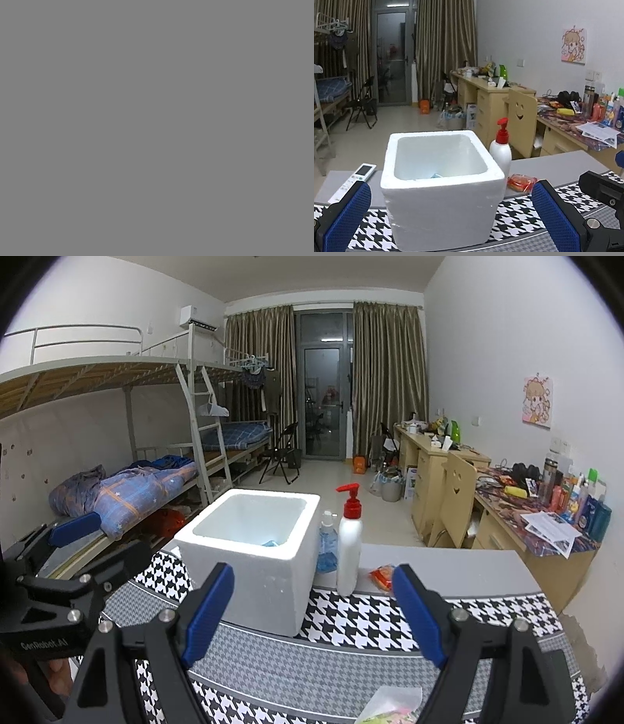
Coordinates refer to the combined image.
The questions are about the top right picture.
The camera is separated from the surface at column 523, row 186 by 468mm.
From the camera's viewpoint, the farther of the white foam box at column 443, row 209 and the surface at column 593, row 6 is the surface at column 593, row 6.
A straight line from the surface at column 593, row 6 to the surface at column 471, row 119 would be 2093mm long.
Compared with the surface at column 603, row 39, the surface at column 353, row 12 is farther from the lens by 1654mm.
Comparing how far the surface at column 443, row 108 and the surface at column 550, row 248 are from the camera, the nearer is the surface at column 550, row 248.
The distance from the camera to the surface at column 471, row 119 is 2740mm.
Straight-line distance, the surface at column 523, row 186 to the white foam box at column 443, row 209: 276mm.
